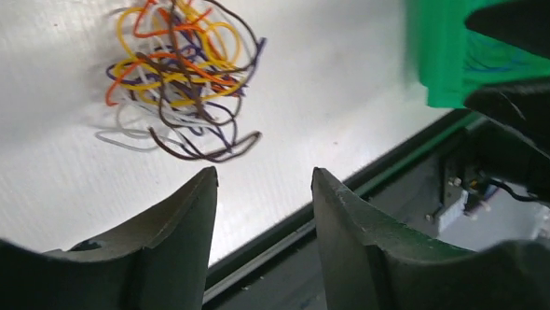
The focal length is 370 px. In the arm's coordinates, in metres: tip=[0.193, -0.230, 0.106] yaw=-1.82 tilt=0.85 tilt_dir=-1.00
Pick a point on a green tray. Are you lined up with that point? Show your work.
Green tray: pixel (459, 59)
Where the gripper would land if it went straight down: (171, 125)
Gap right in the picture ≈ 0.242 m
Gap up in the picture ≈ 0.027 m
Picture right, in the arm's axes = (cos(yaw), sin(yaw)) = (cos(-1.82), sin(-1.82)) = (-0.247, -0.969)
Picture up, in the arm's axes = (-sin(yaw), cos(yaw)) = (0.969, -0.247)
Move = gap right × picture right + gap up × picture up = 0.242 × (-0.247, -0.969) + 0.027 × (0.969, -0.247) = (-0.034, -0.241) m
New position = tip + move = (0.193, -0.230) + (-0.034, -0.241) = (0.159, -0.471) m
Length of the move = √((-0.034)² + (-0.241)²) = 0.243 m
Lined up (within 0.02 m)? 0.243 ≥ 0.02, so no
